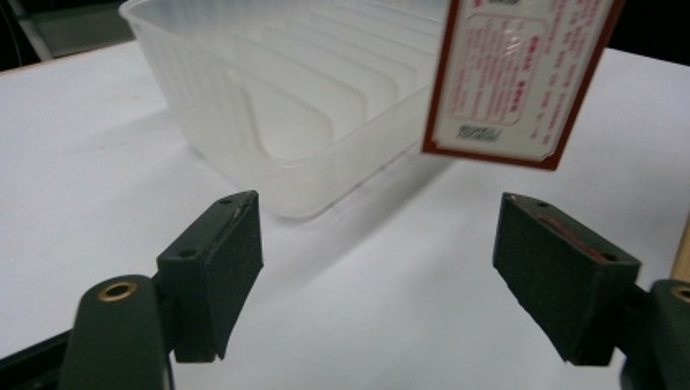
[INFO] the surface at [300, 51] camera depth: 265 millimetres
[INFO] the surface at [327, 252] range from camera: 193 millimetres
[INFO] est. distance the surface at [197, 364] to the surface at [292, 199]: 87 millimetres
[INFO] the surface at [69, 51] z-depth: 1400 millimetres
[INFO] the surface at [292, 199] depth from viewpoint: 187 millimetres
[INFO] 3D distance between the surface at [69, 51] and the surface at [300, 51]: 1629 millimetres
